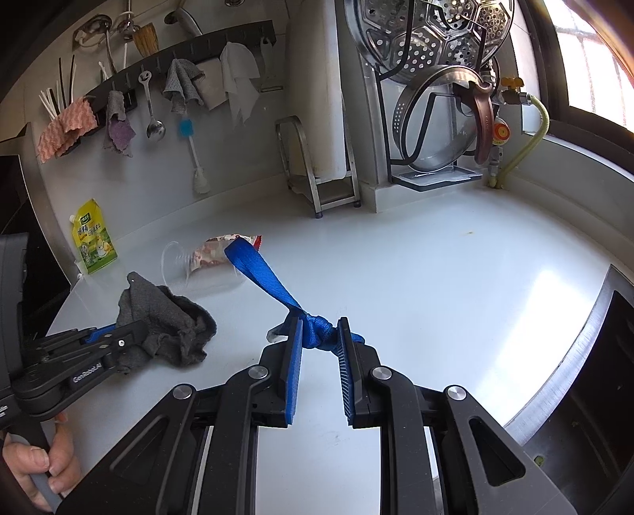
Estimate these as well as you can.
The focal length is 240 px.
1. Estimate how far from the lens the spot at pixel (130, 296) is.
~174 millimeters.
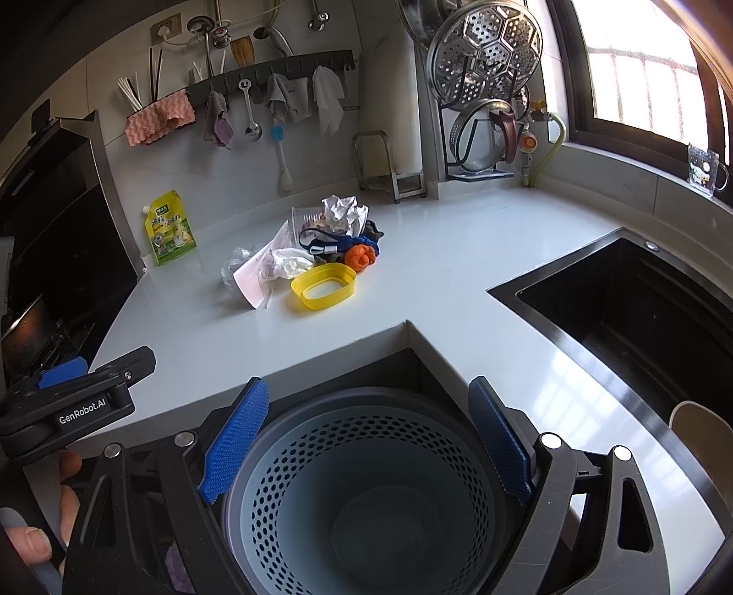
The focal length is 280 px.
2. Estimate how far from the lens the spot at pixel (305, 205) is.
~726 millimeters.
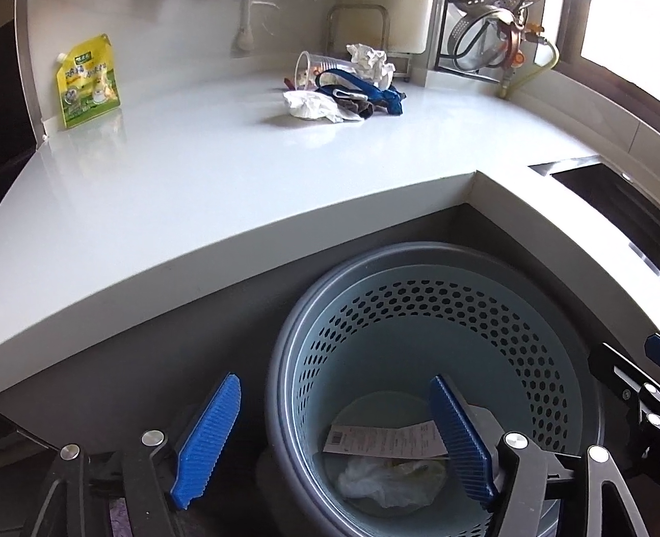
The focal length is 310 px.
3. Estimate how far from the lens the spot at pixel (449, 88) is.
~582 millimeters.
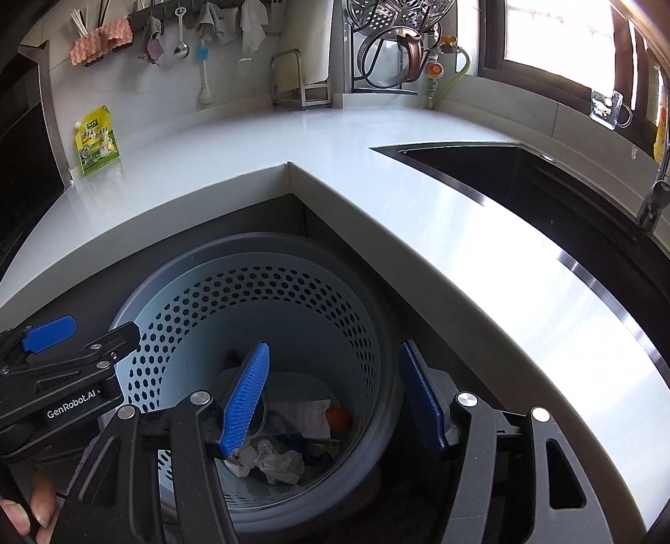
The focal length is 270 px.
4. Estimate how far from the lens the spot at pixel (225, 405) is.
~70 millimeters.
